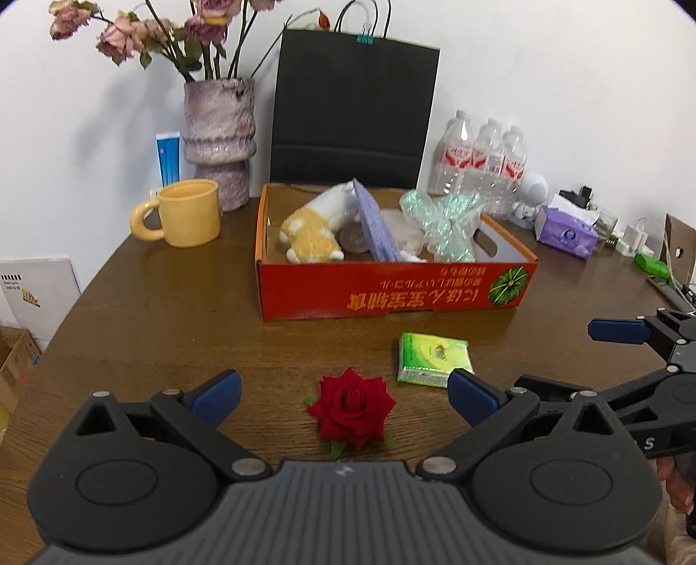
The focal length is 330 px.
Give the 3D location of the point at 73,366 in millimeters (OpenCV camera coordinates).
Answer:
(-268, 73, 231)

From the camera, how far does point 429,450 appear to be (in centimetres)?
22.1

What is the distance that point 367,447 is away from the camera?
0.220m

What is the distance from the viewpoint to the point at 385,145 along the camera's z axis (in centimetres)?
49.5

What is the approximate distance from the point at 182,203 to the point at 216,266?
0.337 feet

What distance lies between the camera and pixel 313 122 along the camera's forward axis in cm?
46.2

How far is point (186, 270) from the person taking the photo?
0.384 metres

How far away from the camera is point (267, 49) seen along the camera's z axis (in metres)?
0.463

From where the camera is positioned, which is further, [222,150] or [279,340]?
[222,150]

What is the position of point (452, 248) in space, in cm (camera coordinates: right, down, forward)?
(14.6, -6.0, 42.4)

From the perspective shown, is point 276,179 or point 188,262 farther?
point 276,179

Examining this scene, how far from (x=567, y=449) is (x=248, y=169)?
0.609 m

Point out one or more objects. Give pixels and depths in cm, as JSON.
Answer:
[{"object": "black paper bag", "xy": [354, 109], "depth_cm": 45.6}, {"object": "red cardboard box", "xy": [391, 291], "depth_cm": 32.7}, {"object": "purple cloth", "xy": [379, 231], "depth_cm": 35.3}, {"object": "green tissue pack", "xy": [435, 359], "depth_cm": 27.4}, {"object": "yellow mug", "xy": [189, 212], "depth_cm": 40.3}, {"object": "yellow plush toy", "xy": [311, 239], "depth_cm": 36.3}]

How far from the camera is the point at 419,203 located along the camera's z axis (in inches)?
17.64

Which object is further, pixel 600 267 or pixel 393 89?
pixel 600 267

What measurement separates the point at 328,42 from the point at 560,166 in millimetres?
641

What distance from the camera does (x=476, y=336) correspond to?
13.30 inches

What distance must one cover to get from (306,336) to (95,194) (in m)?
0.660
